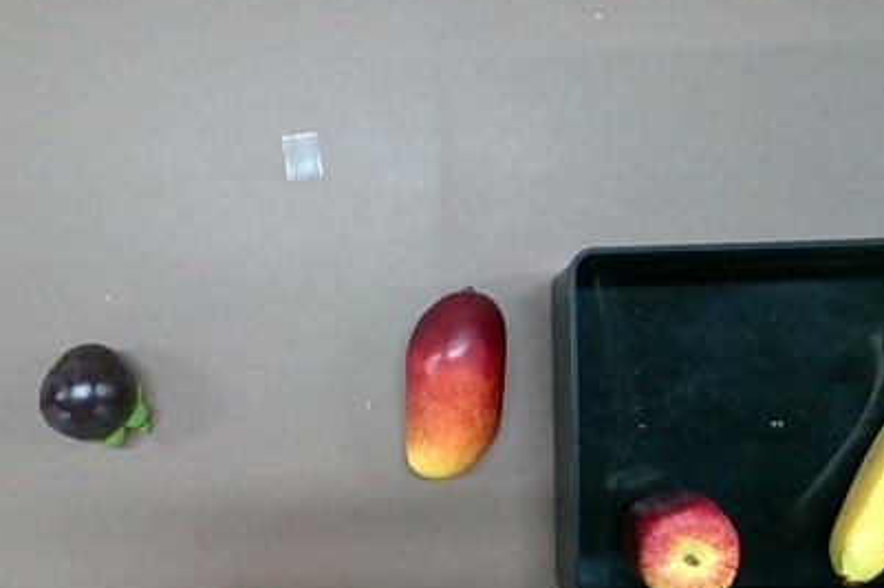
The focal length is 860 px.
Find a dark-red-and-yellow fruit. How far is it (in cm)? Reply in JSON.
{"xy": [455, 384], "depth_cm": 52.4}
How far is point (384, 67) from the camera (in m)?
0.565
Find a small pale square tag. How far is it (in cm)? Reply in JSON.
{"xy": [305, 155], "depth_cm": 57.1}
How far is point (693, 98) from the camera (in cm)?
56.2
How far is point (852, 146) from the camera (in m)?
0.562
